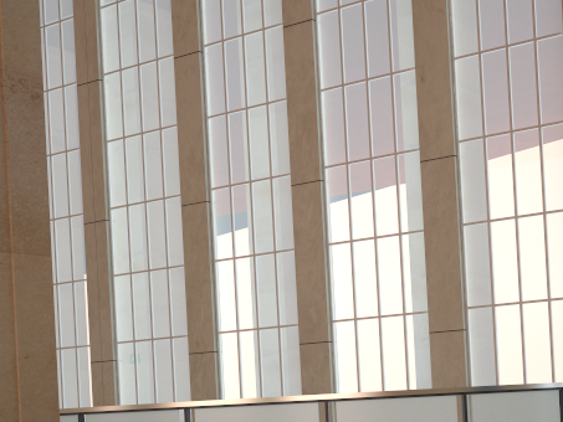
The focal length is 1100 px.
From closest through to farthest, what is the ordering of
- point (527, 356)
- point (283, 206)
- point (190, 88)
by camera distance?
point (527, 356), point (283, 206), point (190, 88)

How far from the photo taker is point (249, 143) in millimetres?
25728

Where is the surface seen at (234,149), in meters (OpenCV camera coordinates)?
(-1.06, -1.37, 26.02)

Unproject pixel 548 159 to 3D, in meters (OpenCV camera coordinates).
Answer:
(5.11, -1.01, 21.10)

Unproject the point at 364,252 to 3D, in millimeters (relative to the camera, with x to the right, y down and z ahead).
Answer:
(1763, 872, 23480)

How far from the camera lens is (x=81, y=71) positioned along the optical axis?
2921cm

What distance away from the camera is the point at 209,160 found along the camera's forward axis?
86.7ft

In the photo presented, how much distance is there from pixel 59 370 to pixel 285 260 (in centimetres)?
782

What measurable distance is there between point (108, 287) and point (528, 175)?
37.7ft

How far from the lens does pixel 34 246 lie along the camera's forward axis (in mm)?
13097

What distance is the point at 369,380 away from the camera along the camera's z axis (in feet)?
75.6

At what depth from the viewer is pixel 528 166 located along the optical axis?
21.3 metres

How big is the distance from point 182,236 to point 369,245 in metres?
5.37

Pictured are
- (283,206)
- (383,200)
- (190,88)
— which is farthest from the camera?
(190,88)

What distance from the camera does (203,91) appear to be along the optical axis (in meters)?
26.7

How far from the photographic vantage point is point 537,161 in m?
21.2

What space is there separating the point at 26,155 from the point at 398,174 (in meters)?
11.3

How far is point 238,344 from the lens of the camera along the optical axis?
83.1ft

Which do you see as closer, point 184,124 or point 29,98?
point 29,98

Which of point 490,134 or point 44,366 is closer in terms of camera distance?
point 44,366

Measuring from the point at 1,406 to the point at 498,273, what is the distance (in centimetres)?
1172

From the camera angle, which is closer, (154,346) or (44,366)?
(44,366)

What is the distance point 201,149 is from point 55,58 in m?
5.91
